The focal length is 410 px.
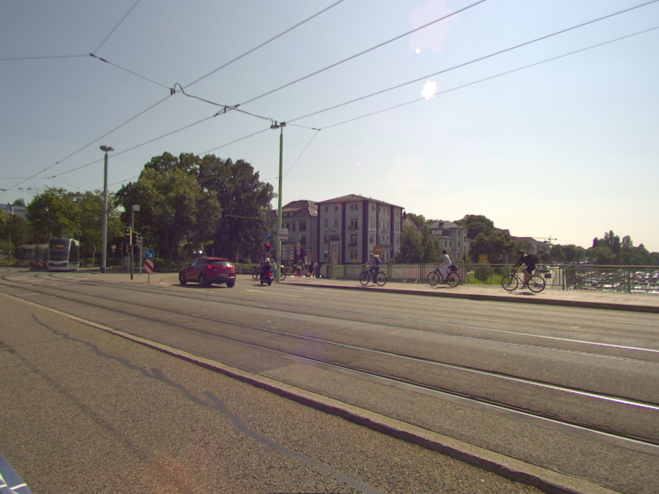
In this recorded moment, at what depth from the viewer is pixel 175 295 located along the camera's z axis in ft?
48.0

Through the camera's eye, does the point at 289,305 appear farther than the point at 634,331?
Yes

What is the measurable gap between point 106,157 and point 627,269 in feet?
145

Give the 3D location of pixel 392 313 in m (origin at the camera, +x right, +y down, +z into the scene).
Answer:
(1.53, 1.60, 10.20)

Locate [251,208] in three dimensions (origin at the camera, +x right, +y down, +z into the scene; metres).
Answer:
(-14.30, -6.70, 73.95)

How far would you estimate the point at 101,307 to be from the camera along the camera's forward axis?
1106 centimetres

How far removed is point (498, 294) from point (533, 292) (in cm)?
185

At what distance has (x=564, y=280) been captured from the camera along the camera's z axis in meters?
18.9

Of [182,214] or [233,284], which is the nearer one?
[233,284]

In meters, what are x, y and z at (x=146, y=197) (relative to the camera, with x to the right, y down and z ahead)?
(-22.56, -5.94, 49.58)

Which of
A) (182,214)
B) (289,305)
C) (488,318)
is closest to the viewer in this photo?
(488,318)

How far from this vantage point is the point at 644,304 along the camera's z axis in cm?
1283

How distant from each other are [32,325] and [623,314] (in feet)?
48.1

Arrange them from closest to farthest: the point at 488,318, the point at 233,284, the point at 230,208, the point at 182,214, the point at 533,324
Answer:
the point at 533,324
the point at 488,318
the point at 233,284
the point at 182,214
the point at 230,208

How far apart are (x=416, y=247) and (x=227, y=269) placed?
141ft

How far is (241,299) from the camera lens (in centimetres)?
1396

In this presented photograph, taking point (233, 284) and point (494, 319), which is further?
point (233, 284)

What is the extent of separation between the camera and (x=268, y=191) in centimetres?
7570

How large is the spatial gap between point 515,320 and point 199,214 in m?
49.7

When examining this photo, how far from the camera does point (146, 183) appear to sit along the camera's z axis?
5001cm

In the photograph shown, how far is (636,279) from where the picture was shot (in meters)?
17.3

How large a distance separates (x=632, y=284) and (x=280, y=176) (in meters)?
20.1

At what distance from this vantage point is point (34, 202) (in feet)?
241
